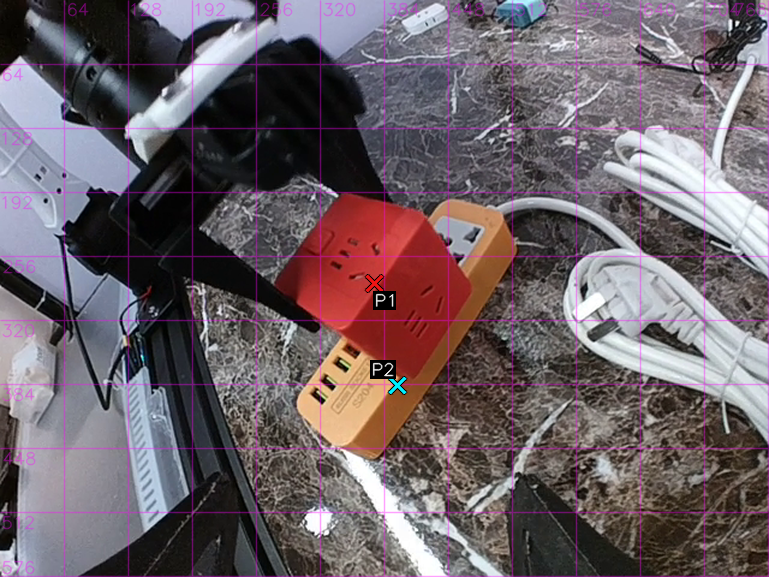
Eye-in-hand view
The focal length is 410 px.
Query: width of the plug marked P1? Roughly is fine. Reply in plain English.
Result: Close to 8 cm.
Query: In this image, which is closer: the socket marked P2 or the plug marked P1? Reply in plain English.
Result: The plug is closer.
